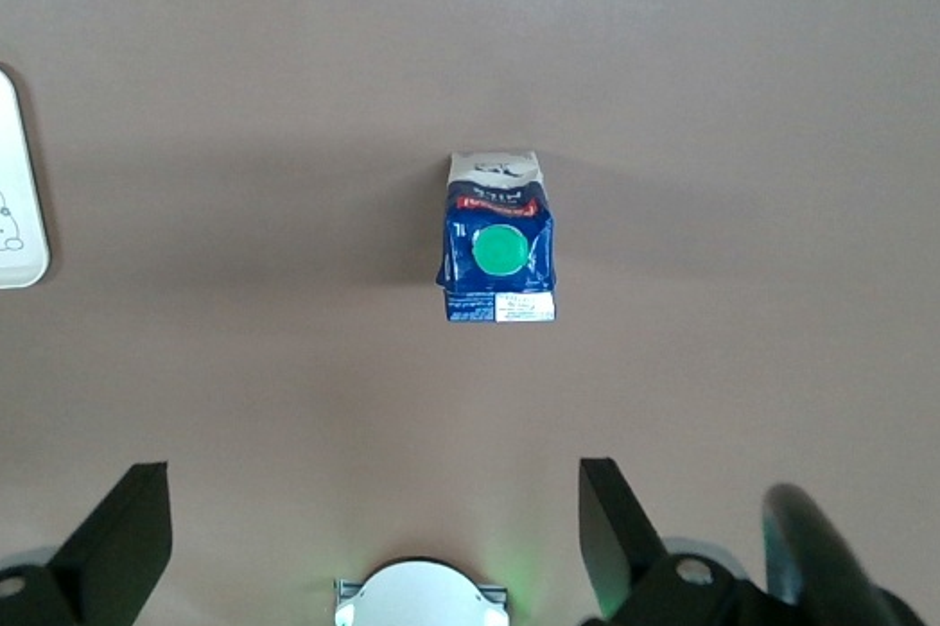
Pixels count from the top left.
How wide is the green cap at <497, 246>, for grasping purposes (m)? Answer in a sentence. The green cap at <497, 246> has a width of 0.035m.
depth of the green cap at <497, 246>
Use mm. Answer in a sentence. The green cap at <497, 246> is at a depth of 447mm.
